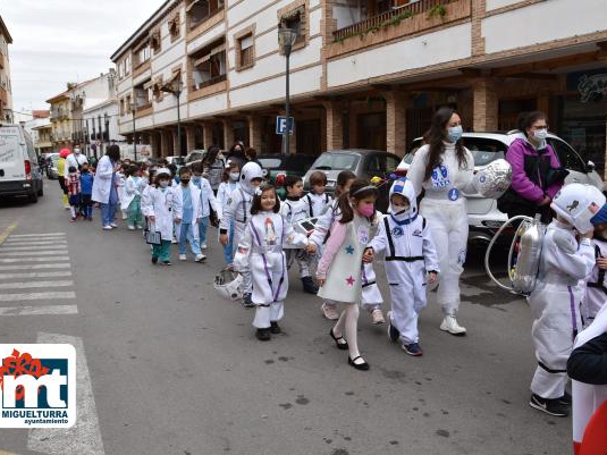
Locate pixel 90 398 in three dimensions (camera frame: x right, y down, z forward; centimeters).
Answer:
(-143, 115, 405)

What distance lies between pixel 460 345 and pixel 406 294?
730 millimetres

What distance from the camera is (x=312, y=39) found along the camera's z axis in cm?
2080

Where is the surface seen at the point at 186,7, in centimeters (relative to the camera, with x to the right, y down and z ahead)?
(-685, -1290, 3531)

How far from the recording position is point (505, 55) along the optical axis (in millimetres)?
12956

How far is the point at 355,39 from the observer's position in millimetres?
18393

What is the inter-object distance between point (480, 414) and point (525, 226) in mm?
1406

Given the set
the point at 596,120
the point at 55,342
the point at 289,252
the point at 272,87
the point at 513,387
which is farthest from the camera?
the point at 272,87

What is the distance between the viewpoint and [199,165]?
37.6 feet

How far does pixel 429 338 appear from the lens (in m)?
5.42

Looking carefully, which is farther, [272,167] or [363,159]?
[272,167]

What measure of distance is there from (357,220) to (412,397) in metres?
1.49

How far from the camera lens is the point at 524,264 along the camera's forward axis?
3.76m

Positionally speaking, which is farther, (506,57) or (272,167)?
(272,167)

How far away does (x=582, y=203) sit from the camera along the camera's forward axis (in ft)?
11.1

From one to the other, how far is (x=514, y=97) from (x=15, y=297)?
1384 cm

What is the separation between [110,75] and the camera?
71.9m

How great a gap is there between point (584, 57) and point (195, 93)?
24.5 metres

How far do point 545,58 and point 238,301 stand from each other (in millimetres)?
9484

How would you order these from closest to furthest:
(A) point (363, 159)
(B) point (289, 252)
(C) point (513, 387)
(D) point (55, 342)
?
(C) point (513, 387)
(D) point (55, 342)
(B) point (289, 252)
(A) point (363, 159)

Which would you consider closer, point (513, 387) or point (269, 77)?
point (513, 387)

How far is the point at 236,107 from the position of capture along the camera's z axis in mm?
27574

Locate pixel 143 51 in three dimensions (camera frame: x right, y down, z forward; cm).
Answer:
(-1276, -1403, 4808)
